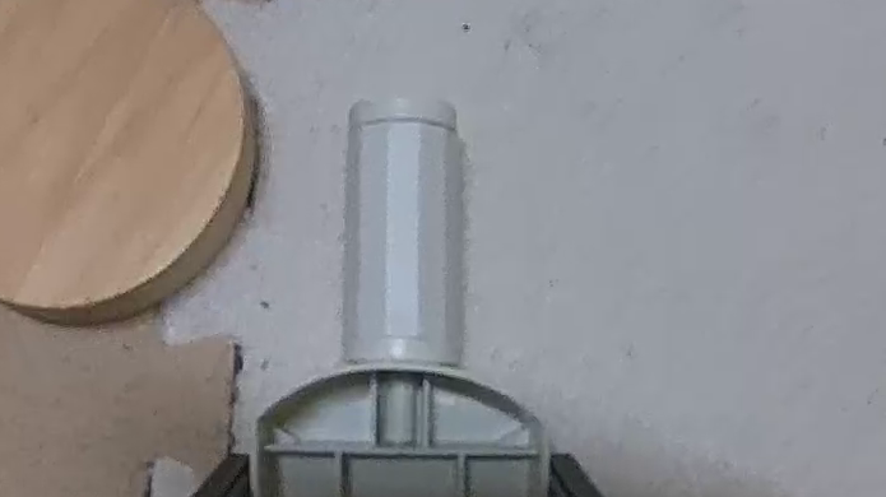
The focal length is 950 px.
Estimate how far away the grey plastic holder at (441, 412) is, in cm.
14.8
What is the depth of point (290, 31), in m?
0.187
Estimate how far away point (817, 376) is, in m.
0.175
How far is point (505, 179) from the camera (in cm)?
18.1
